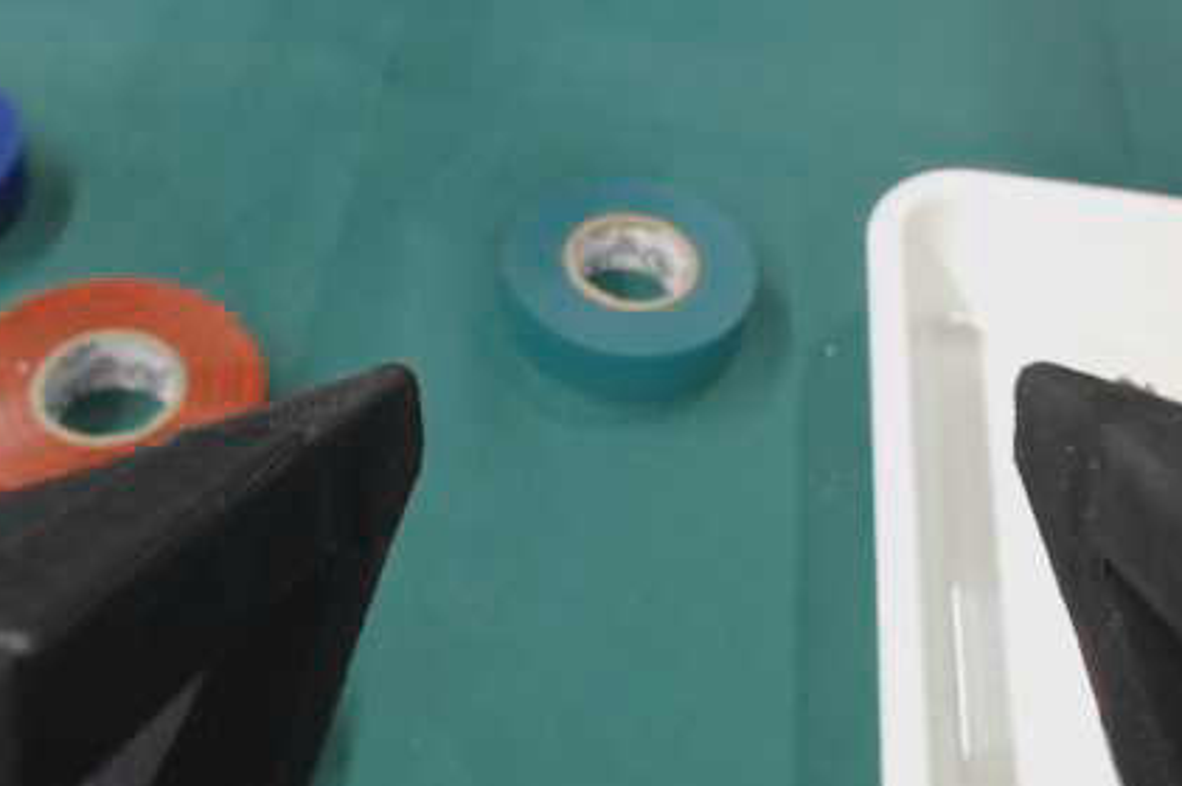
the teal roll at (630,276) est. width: 68mm
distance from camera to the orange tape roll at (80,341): 446mm
